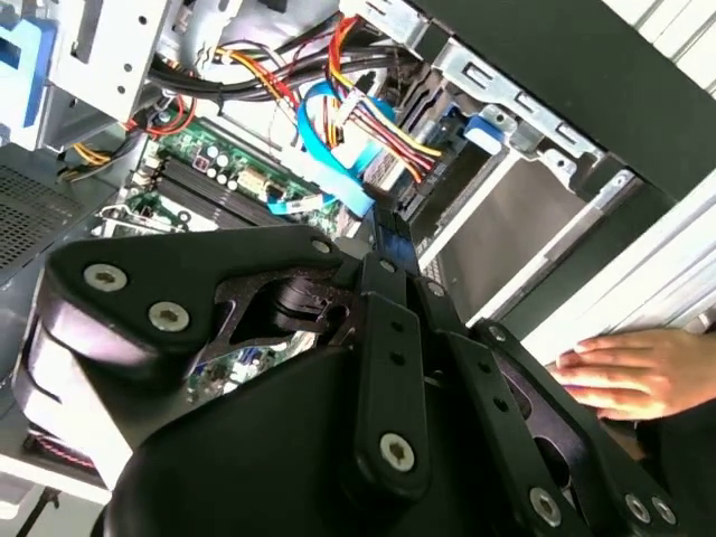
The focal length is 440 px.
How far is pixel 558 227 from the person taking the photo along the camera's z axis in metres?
0.234

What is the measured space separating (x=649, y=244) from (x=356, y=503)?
1.405 ft

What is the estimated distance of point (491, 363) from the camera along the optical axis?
0.099 meters

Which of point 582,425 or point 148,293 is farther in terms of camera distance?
point 582,425

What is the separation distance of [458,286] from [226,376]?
0.285 m

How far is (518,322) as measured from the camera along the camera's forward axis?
228 millimetres

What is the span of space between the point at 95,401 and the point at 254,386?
0.024 metres

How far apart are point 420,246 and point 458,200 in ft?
0.103

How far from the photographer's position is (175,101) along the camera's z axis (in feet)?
1.054

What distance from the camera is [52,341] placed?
68mm

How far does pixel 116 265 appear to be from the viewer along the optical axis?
74 millimetres

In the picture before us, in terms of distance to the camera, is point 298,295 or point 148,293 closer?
point 148,293

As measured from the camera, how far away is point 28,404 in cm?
7.8

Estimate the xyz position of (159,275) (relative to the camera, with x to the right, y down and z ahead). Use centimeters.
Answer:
(-3.5, 0.2, 7.7)

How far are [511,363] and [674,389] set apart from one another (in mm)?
388

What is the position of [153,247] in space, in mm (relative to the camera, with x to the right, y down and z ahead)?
(-38, -4, 83)

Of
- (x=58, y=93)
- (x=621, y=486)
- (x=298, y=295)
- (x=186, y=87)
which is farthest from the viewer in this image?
(x=186, y=87)

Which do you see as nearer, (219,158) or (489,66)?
(489,66)

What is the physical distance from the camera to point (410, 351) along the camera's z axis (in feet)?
0.290

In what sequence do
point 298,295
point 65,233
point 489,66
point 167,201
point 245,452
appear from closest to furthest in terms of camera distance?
point 245,452 → point 298,295 → point 489,66 → point 65,233 → point 167,201

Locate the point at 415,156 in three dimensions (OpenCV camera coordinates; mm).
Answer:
(27, -50, 199)

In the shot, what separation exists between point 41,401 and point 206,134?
0.992 feet

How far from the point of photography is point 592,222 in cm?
20.0
